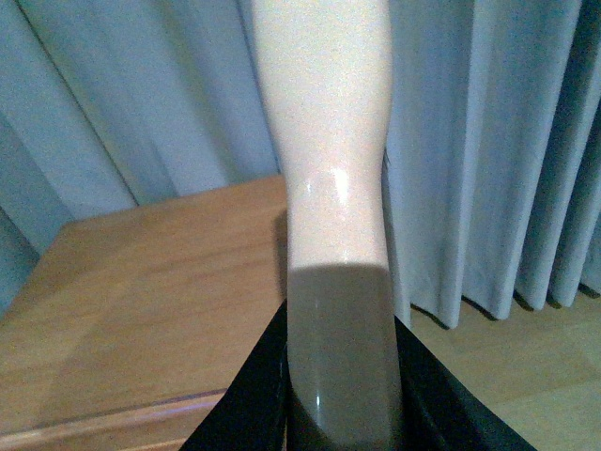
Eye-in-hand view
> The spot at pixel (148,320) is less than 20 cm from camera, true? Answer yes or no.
no
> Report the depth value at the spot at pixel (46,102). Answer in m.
The spot at pixel (46,102) sits about 0.579 m away.
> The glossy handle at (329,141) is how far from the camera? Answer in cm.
I'd say 8.8 cm.
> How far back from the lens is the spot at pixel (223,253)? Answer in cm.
About 56.6 cm from the camera.
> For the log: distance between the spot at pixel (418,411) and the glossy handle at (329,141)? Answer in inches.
2.3 in
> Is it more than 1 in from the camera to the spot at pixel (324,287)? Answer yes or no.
yes
